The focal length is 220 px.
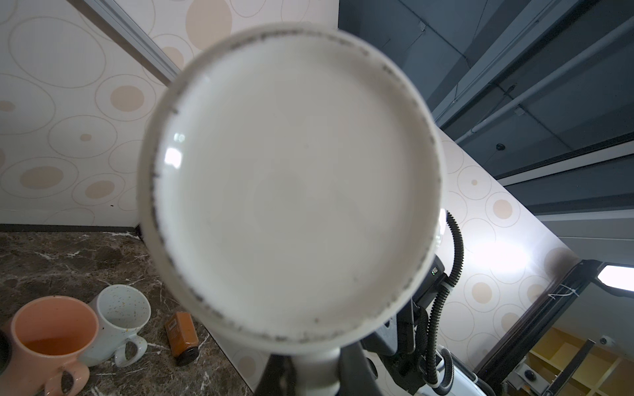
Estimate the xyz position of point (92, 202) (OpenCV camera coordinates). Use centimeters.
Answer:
(-56.2, 0.8, 56.0)

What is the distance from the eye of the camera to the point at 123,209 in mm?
648

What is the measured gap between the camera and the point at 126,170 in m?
0.568

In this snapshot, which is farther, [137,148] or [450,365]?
[137,148]

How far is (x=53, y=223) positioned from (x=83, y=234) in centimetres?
6.0

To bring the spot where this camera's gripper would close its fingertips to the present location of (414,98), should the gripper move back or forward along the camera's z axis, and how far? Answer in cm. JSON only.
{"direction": "back", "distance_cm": 4.1}

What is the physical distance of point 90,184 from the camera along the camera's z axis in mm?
525

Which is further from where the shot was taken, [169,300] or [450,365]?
[169,300]

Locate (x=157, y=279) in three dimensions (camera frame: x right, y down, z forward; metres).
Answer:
(-0.446, 0.214, 0.628)

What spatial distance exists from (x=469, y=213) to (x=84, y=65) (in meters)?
0.964

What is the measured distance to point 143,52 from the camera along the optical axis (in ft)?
1.254

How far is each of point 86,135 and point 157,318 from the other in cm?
41.1

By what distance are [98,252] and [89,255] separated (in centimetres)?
2.5

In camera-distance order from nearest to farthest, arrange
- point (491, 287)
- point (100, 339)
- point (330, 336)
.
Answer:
point (330, 336) < point (100, 339) < point (491, 287)

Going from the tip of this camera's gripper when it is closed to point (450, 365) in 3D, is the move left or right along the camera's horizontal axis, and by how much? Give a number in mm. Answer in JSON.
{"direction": "right", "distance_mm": 177}

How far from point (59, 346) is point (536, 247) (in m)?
1.119

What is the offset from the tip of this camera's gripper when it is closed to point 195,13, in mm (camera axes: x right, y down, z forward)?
(-229, -387, 335)

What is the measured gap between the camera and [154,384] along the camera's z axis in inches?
17.01

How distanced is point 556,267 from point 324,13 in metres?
1.004

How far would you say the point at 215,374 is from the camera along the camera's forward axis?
0.555m

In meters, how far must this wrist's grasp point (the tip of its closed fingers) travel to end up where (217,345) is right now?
0.695

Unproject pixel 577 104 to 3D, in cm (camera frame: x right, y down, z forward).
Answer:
(247.9, -83.4, 208.7)

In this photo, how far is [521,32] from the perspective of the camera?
1.762 metres

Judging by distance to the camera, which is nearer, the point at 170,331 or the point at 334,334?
the point at 334,334

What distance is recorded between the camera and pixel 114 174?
551mm

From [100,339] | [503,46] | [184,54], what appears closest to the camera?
[100,339]

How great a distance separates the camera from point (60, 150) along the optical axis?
0.432 meters
